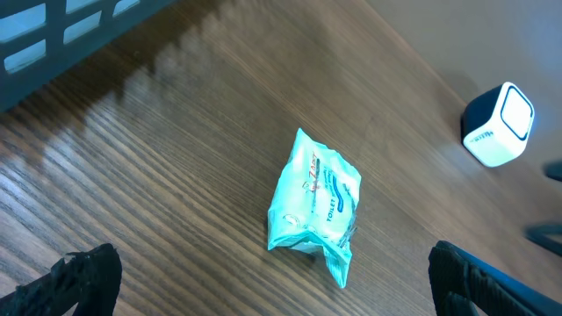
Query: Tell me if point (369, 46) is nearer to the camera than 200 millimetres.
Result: No.
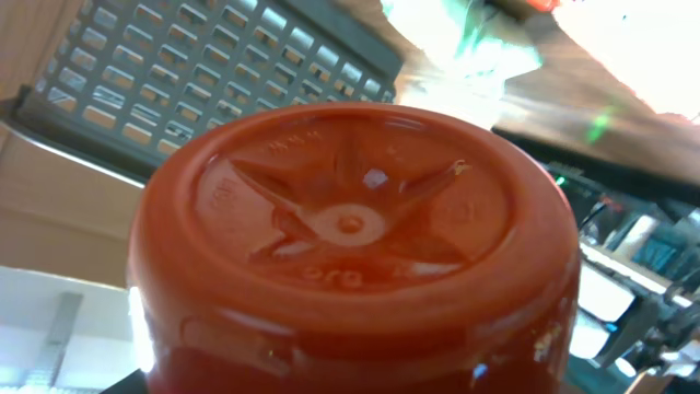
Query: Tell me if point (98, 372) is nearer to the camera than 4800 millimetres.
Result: Yes.
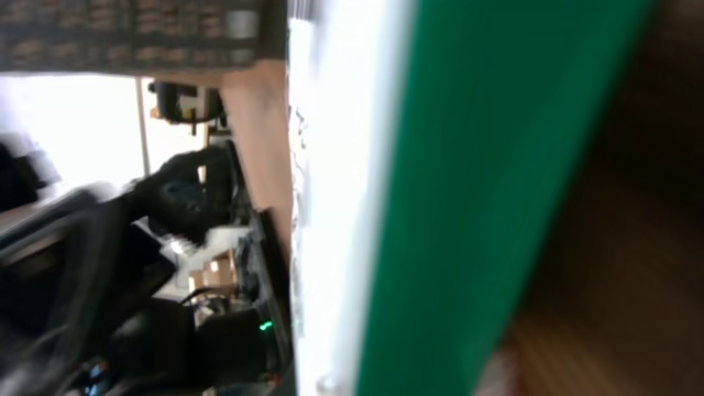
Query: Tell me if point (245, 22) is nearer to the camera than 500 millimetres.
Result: Yes.
